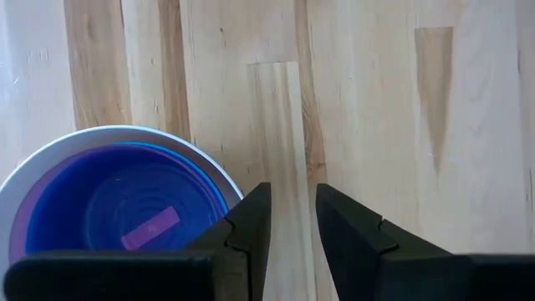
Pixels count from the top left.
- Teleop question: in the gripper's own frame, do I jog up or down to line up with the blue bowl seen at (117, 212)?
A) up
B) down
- B
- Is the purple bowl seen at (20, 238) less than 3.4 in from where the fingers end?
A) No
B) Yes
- A
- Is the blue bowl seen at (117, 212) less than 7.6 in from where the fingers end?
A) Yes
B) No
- A
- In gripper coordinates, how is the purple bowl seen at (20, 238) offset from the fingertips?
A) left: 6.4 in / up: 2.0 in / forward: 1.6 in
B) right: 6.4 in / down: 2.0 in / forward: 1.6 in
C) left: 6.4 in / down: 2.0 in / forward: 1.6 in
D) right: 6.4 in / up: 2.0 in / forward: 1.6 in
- C
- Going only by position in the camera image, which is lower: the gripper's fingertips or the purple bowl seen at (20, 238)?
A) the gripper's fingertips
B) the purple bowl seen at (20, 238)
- B
